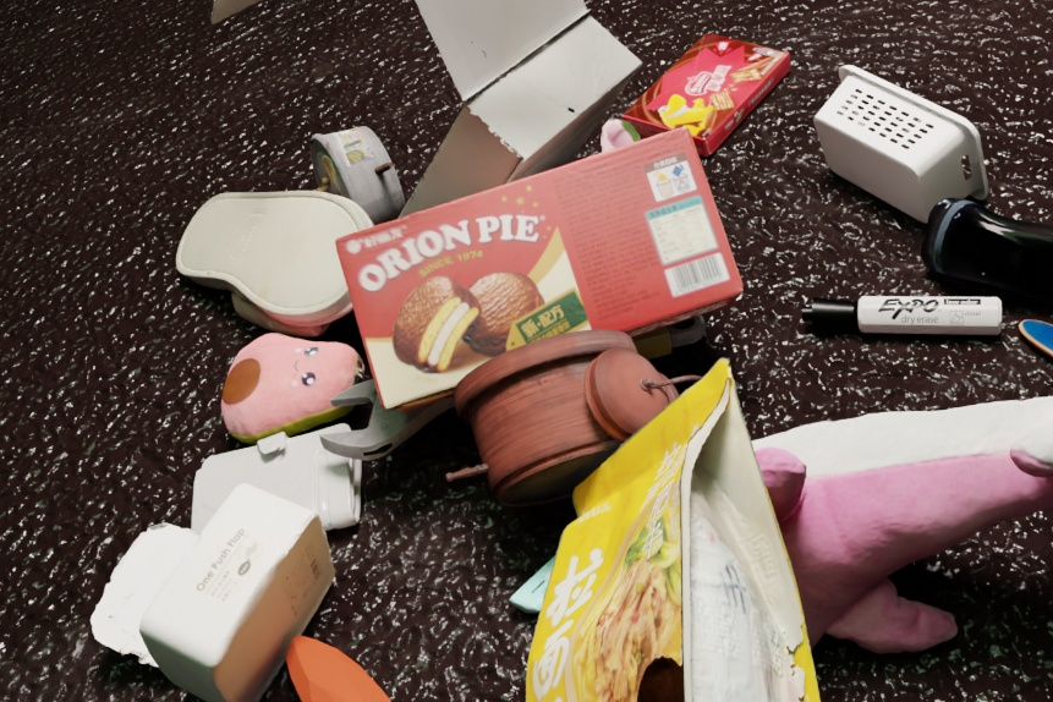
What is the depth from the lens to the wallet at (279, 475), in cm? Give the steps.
Opposite edges: (194, 476), (361, 476)
Real span across the view ≈ 11.3 cm
Span in the image = 361 − 194 = 167 px
Focal length ≈ 1120 px
Distance from the camera = focal length × real span ÷ span in the image = 1120 × 11.3 ÷ 167 = 75.8 cm
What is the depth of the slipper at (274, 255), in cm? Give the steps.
Opposite edges: (186, 225), (372, 225)
Real span across the view ≈ 15.0 cm
Span in the image = 372 − 186 = 186 px
Distance from the camera = focal length × real span ÷ span in the image = 1120 × 15.0 ÷ 186 = 90.3 cm
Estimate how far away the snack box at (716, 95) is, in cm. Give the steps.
Opposite edges: (622, 117), (789, 54)
Real span across the view ≈ 15.5 cm
Span in the image = √((789 − 622)² + (117 − 54)²) = 178 px
Distance from the camera = focal length × real span ÷ span in the image = 1120 × 15.5 ÷ 178 = 97.5 cm
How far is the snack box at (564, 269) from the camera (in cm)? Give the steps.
Opposite edges: (357, 328), (718, 212)
Real span across the view ≈ 24.2 cm
Span in the image = √((718 − 357)² + (328 − 212)²) = 379 px
Distance from the camera = focal length × real span ÷ span in the image = 1120 × 24.2 ÷ 379 = 71.5 cm
